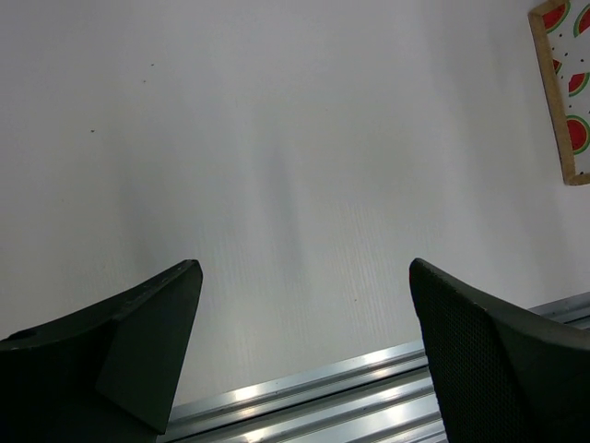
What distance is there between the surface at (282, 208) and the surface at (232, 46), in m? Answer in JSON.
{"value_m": 0.167}
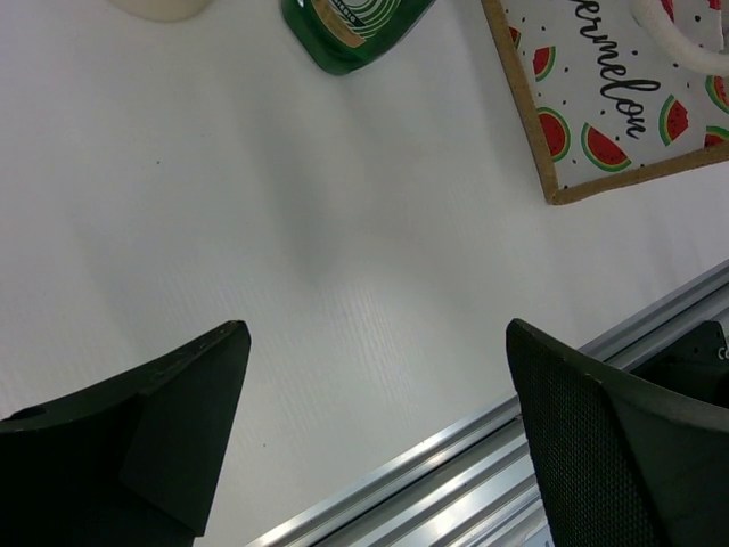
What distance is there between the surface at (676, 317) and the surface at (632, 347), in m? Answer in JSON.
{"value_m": 0.077}
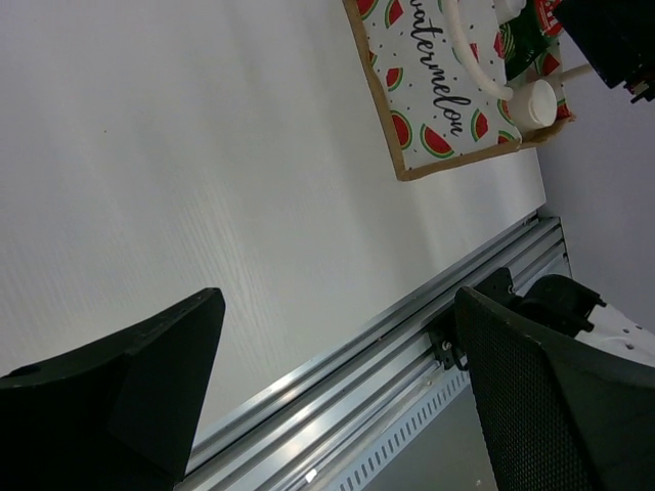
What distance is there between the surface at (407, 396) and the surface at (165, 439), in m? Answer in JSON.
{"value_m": 0.433}
